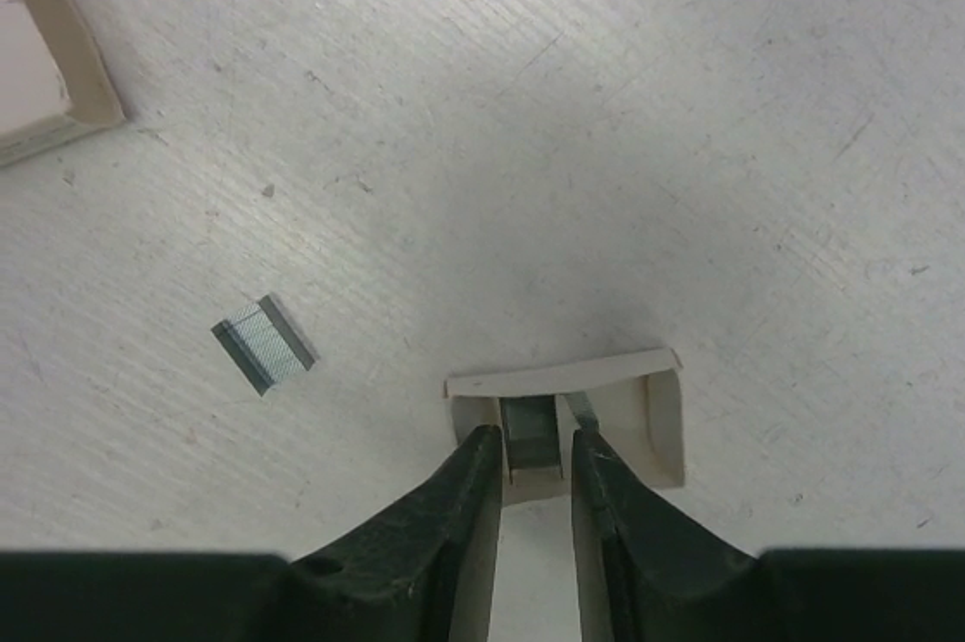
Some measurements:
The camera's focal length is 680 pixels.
how far from the staple strip located at <532, 420> are the gripper tips right now -> 1.3 centimetres.
How far are the tips of the gripper jaws from the small cardboard tray located at <660, 421>? -> 3.1 centimetres.
